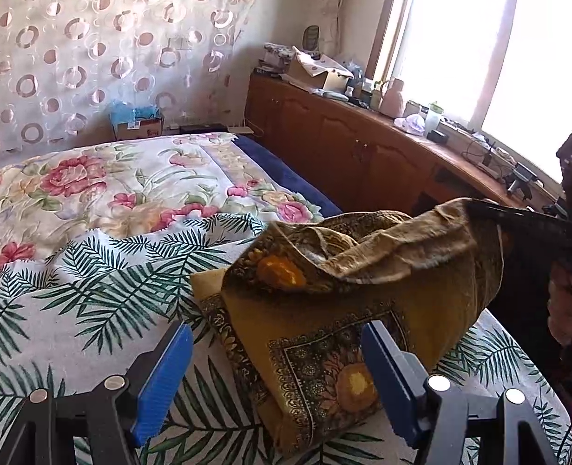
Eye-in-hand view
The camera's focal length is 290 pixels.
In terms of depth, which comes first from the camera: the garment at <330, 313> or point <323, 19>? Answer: Closer: the garment at <330, 313>
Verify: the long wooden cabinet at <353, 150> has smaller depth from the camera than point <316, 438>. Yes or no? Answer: no
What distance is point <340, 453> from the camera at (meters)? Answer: Close to 0.146 meters.
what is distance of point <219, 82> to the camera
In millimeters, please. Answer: 1745 millimeters.
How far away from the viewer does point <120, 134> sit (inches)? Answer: I'd estimate 54.0 inches.
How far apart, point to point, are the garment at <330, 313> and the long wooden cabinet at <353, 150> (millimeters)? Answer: It comes to 1345 millimeters.
